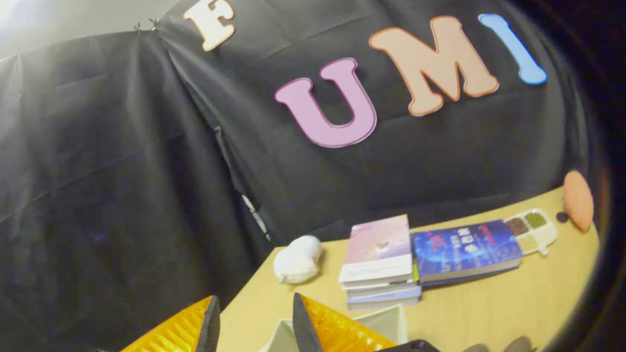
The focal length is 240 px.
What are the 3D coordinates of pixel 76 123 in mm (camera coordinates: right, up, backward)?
(-750, 243, -508)

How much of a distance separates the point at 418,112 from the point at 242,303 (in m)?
0.86

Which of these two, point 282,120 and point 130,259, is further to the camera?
point 282,120

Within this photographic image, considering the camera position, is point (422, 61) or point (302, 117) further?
point (302, 117)

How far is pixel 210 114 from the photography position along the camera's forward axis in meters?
0.94

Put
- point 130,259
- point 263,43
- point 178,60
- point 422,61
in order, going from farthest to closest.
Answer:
1. point 178,60
2. point 263,43
3. point 422,61
4. point 130,259

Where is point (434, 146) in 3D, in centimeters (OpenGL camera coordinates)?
(40.1, 11.7, -72.4)

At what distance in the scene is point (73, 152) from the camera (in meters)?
0.48

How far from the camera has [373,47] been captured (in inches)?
25.44

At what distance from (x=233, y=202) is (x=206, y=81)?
59.9cm

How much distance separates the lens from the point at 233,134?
929 millimetres

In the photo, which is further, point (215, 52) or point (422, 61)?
point (215, 52)

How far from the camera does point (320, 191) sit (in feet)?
3.02

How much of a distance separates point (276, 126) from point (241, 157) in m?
0.21

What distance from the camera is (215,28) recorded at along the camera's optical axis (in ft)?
2.52

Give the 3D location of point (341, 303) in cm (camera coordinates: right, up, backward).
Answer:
(8.4, -33.4, -50.0)

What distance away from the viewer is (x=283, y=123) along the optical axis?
0.87 metres

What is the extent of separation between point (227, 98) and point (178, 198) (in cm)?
48.8

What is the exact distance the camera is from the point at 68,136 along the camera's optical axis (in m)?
0.47

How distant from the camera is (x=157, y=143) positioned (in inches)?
29.26

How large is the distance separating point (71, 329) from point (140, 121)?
852mm

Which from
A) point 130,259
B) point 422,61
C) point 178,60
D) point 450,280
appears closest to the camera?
point 450,280

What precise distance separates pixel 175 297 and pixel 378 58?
107.9 cm
